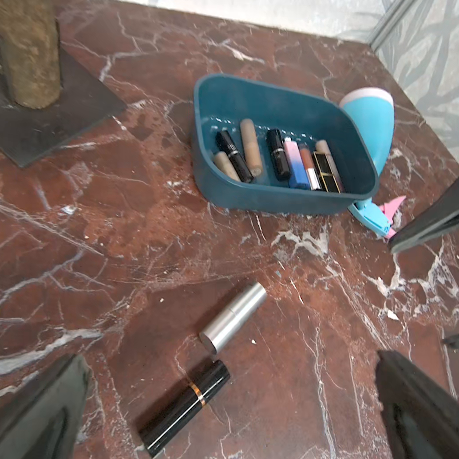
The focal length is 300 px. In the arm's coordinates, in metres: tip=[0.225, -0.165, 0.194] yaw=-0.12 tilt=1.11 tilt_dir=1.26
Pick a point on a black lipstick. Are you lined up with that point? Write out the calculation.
Black lipstick: at (185, 407)
Going straight down, the gripper lands at: (146, 397)
Gap right in the picture ≈ 0.028 m
Gap up in the picture ≈ -0.006 m
Picture right, in the arm's axes = (cos(yaw), sin(yaw)) = (cos(-0.12), sin(-0.12)) = (0.993, -0.120)
Picture up, in the arm's axes = (-sin(yaw), cos(yaw)) = (0.120, 0.993)
Move = gap right × picture right + gap up × picture up = 0.028 × (0.993, -0.120) + (-0.006) × (0.120, 0.993) = (0.027, -0.009) m
Goal = tip + move = (0.225, -0.165) + (0.027, -0.009) = (0.252, -0.174) m
Length of the move = √(0.027² + (-0.009)²) = 0.028 m
Lined up (within 0.02 m)? 0.028 ≥ 0.02, so no
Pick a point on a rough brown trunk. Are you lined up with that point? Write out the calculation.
Rough brown trunk: at (17, 17)
Going straight down, the gripper lands at: (146, 397)
Gap right in the picture ≈ -0.162 m
Gap up in the picture ≈ 0.251 m
Picture right, in the arm's axes = (cos(yaw), sin(yaw)) = (cos(-0.12), sin(-0.12)) = (0.993, -0.120)
Picture up, in the arm's axes = (-sin(yaw), cos(yaw)) = (0.120, 0.993)
Move = gap right × picture right + gap up × picture up = -0.162 × (0.993, -0.120) + 0.251 × (0.120, 0.993) = (-0.131, 0.269) m
Goal = tip + move = (0.225, -0.165) + (-0.131, 0.269) = (0.094, 0.104) m
Length of the move = √((-0.131)² + 0.269²) = 0.299 m
Lined up (within 0.02 m)? 0.299 ≥ 0.02, so no
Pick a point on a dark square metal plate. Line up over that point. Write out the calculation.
Dark square metal plate: at (81, 118)
Going straight down, the gripper lands at: (146, 397)
Gap right in the picture ≈ -0.115 m
Gap up in the picture ≈ 0.257 m
Picture right, in the arm's axes = (cos(yaw), sin(yaw)) = (cos(-0.12), sin(-0.12)) = (0.993, -0.120)
Picture up, in the arm's axes = (-sin(yaw), cos(yaw)) = (0.120, 0.993)
Move = gap right × picture right + gap up × picture up = -0.115 × (0.993, -0.120) + 0.257 × (0.120, 0.993) = (-0.083, 0.269) m
Goal = tip + move = (0.225, -0.165) + (-0.083, 0.269) = (0.142, 0.104) m
Length of the move = √((-0.083)² + 0.269²) = 0.282 m
Already lined up (within 0.02 m)? 0.282 ≥ 0.02, so no
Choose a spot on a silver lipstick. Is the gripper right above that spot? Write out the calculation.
Silver lipstick: at (233, 317)
Going straight down, the gripper lands at: (146, 397)
Gap right in the picture ≈ 0.067 m
Gap up in the picture ≈ 0.060 m
Picture right, in the arm's axes = (cos(yaw), sin(yaw)) = (cos(-0.12), sin(-0.12)) = (0.993, -0.120)
Picture up, in the arm's axes = (-sin(yaw), cos(yaw)) = (0.120, 0.993)
Move = gap right × picture right + gap up × picture up = 0.067 × (0.993, -0.120) + 0.060 × (0.120, 0.993) = (0.074, 0.052) m
Goal = tip + move = (0.225, -0.165) + (0.074, 0.052) = (0.299, -0.113) m
Length of the move = √(0.074² + 0.052²) = 0.090 m
Lined up (within 0.02 m)? 0.090 ≥ 0.02, so no
